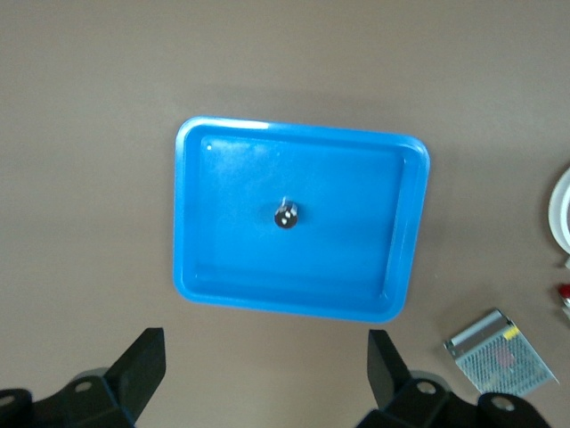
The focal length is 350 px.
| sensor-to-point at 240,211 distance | 49.9 cm |
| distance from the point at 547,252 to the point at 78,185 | 68.7 cm |
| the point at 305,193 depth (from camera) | 48.9 cm |
